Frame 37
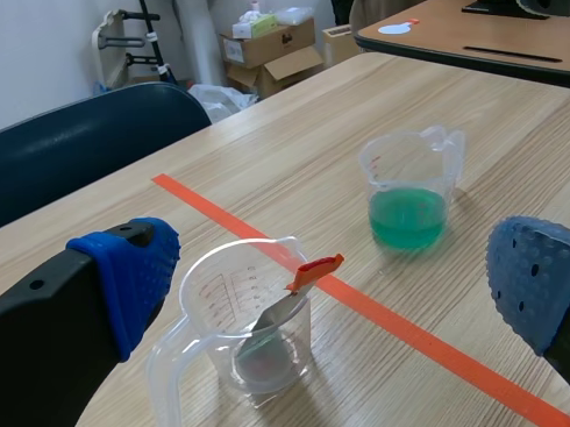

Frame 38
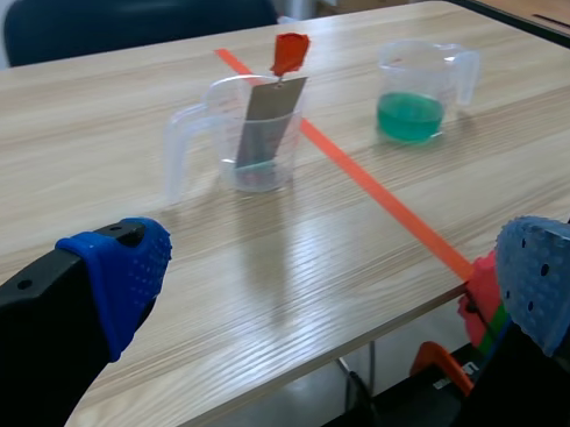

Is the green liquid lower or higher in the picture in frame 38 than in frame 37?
higher

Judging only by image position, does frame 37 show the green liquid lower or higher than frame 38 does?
lower

